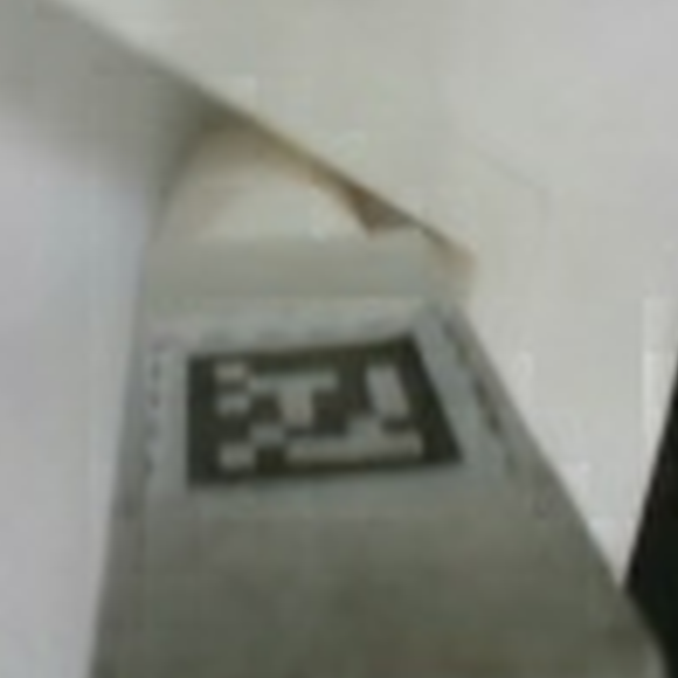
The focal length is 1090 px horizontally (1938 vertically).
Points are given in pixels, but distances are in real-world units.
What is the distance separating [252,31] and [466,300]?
0.105ft

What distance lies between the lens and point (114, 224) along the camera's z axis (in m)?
0.15

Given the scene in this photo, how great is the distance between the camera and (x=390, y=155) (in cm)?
12.9

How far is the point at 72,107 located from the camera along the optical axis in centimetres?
14.8

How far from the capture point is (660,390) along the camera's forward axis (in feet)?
0.46

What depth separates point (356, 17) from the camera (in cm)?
12.6

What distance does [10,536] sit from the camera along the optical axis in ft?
0.51

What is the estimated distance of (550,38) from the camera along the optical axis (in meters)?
0.13

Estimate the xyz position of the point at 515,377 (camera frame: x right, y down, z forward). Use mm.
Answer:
(22, 3, 136)

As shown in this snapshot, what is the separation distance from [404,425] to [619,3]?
0.06m

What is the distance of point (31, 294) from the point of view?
151 mm

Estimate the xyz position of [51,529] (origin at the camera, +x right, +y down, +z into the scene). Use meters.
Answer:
(-0.042, 0.016, 0.158)

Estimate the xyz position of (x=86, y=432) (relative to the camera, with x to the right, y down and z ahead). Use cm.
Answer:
(-3.6, 0.8, 15.6)

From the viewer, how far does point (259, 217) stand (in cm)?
13.1

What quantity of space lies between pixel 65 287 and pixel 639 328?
7.7 cm
